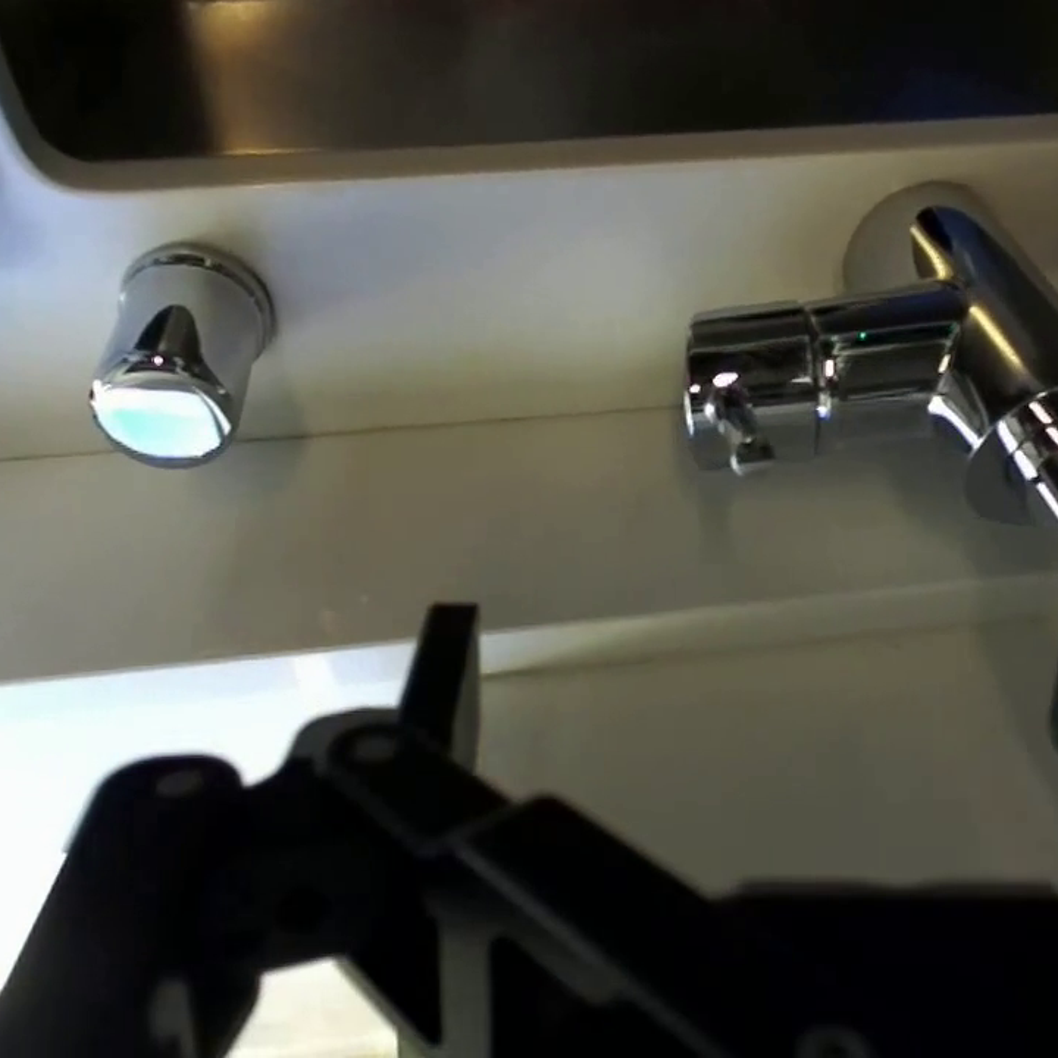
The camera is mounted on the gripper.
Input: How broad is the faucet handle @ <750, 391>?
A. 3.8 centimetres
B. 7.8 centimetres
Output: A
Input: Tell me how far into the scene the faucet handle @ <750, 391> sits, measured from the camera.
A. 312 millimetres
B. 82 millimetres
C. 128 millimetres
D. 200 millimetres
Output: A
